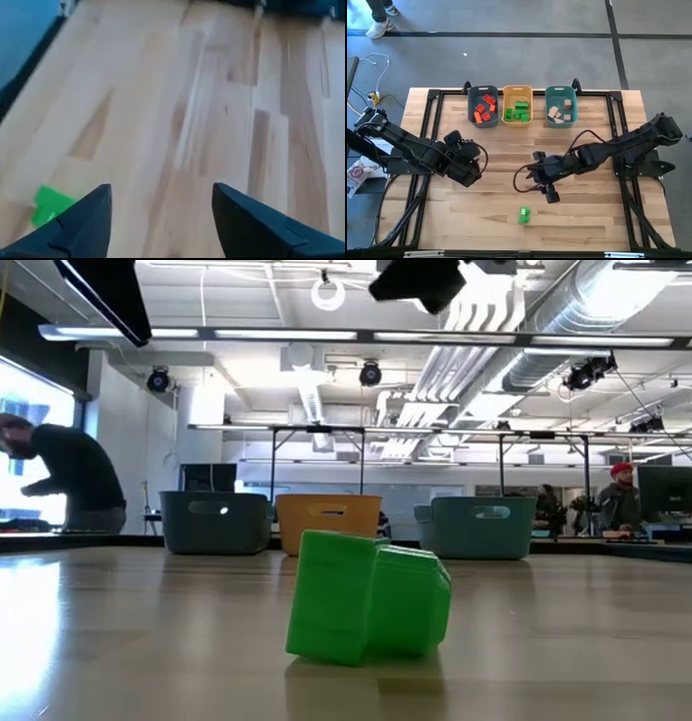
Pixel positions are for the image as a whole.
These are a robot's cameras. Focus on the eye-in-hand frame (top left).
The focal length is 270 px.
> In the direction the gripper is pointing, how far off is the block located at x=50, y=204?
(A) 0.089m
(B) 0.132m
(B) 0.132m
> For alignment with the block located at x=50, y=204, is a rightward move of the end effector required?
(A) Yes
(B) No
(B) No
